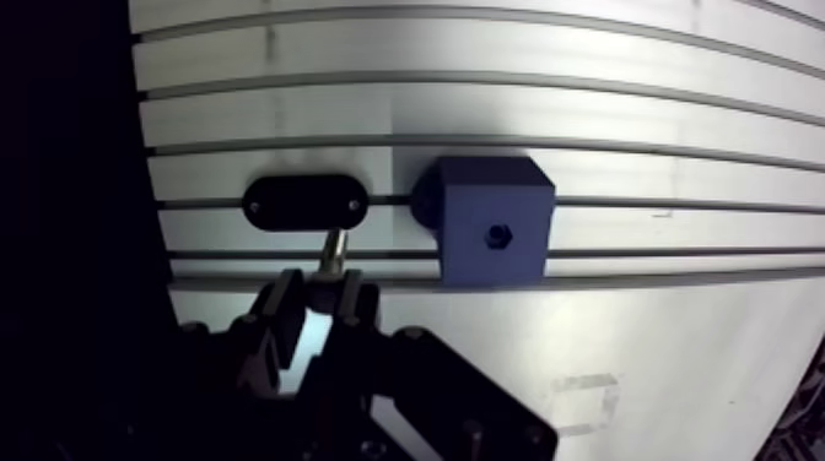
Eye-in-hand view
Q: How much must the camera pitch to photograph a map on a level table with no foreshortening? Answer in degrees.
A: 23
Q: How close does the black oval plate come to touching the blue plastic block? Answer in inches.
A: 1.4
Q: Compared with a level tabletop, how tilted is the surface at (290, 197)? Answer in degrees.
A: 19
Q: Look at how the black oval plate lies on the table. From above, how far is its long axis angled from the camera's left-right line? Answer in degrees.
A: 2
